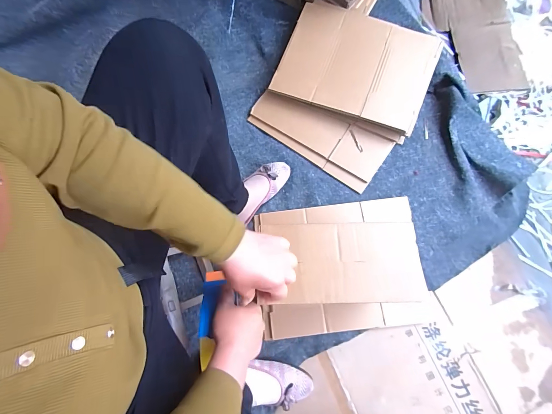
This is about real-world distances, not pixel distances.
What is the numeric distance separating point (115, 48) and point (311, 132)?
0.52 meters

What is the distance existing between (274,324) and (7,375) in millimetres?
549

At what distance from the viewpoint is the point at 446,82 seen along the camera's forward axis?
0.78 metres

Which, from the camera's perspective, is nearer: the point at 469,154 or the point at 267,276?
the point at 267,276

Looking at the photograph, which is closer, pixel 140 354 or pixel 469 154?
pixel 140 354

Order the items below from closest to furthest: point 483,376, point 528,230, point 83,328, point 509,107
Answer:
point 83,328
point 483,376
point 528,230
point 509,107

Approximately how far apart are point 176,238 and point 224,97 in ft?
2.04

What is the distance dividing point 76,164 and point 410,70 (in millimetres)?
781

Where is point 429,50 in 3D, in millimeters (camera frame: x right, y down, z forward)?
(412, -419, 756)

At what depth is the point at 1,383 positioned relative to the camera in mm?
168

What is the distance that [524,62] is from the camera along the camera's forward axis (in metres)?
0.87

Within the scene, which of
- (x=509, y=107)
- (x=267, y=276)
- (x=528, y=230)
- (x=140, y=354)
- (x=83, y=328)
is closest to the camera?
(x=83, y=328)

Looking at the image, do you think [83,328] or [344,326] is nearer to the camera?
[83,328]

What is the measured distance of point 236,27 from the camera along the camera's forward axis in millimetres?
911

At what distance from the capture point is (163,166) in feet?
1.06

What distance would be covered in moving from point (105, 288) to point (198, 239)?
0.331ft

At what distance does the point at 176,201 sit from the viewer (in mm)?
317

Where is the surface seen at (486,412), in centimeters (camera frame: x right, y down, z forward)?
(47.6, 46.5, 64.8)

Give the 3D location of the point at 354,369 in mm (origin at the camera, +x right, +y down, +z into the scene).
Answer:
(183, 380, 668)

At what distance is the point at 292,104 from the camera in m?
0.79

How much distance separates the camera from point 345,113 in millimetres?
745

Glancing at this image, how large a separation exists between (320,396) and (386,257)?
42.1cm

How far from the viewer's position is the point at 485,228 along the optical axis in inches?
28.55
